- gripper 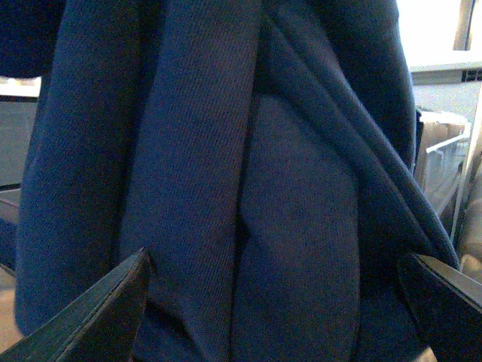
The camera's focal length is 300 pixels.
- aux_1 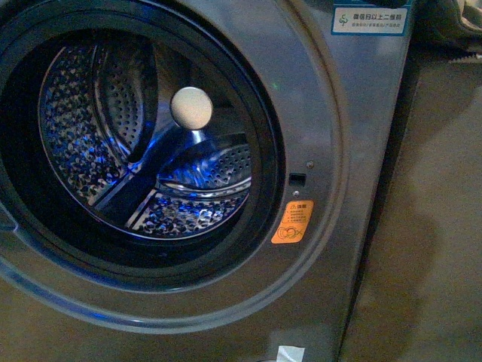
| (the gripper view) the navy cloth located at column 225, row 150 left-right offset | 1.2 centimeters to the left. |
